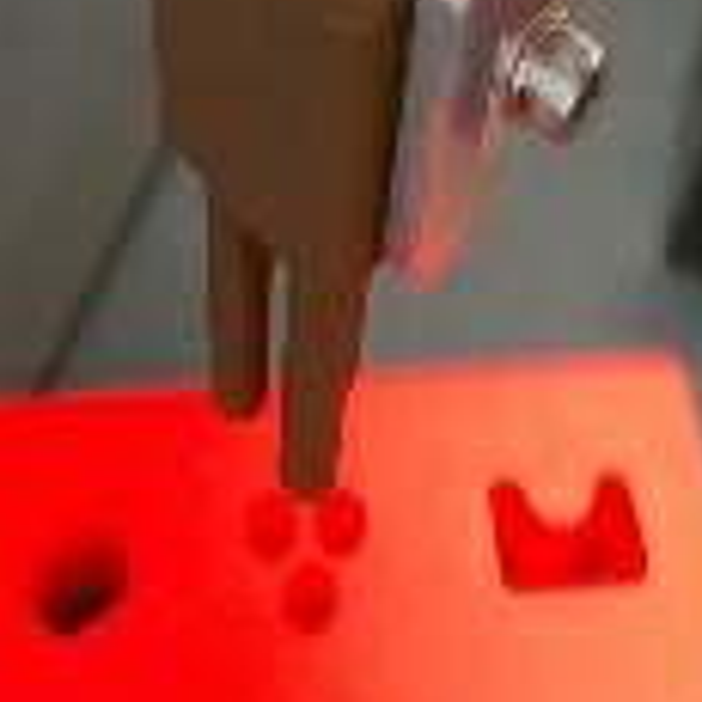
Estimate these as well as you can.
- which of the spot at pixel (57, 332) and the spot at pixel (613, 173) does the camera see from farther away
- the spot at pixel (613, 173)
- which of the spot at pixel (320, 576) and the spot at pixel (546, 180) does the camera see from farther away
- the spot at pixel (546, 180)
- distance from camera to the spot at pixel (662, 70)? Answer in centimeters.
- 45 cm
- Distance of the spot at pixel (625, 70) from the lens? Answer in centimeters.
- 45 cm
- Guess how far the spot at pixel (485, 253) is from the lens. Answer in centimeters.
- 40 cm
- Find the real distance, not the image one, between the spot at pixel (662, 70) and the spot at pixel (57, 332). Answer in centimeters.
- 29 cm
